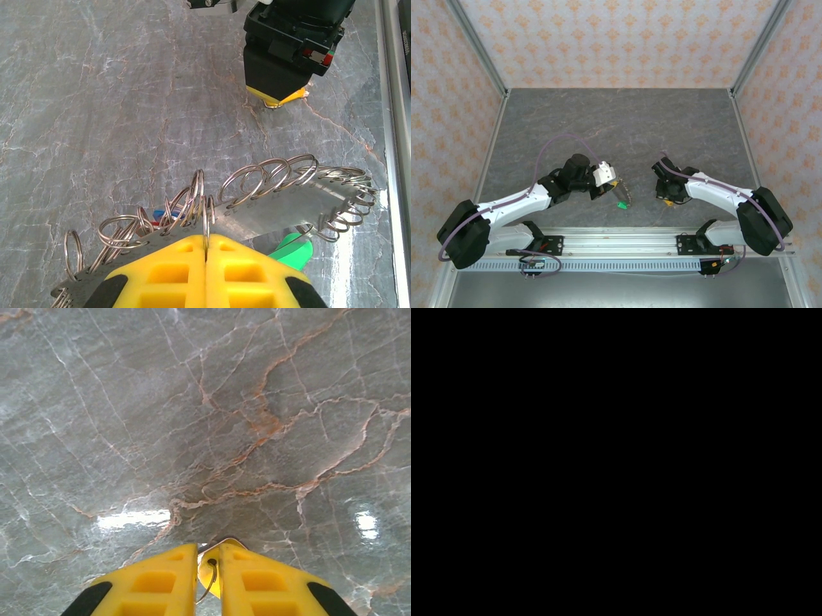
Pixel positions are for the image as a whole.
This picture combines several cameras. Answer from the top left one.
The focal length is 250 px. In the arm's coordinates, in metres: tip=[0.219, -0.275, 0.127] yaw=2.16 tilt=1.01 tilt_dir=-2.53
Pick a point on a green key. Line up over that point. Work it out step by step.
Green key: at (292, 248)
Where the gripper would land: (213, 280)
Offset right in the image ≈ 0.058 m
Offset up in the image ≈ 0.019 m
Image right, in the arm's axes = (cos(yaw), sin(yaw)) = (cos(2.16), sin(2.16)) = (-0.556, 0.831)
Image up, in the arm's axes = (-sin(yaw), cos(yaw)) = (-0.831, -0.556)
Move = offset right · image right + offset up · image up = 0.058 · (-0.556, 0.831) + 0.019 · (-0.831, -0.556) = (-0.048, 0.038) m
Target = tip + move = (0.219, -0.275) + (-0.048, 0.038) = (0.171, -0.237) m
Distance to move = √((-0.048)² + 0.038²) = 0.061 m
Lined up already (within 0.02 m)? 0.061 ≥ 0.02, so no
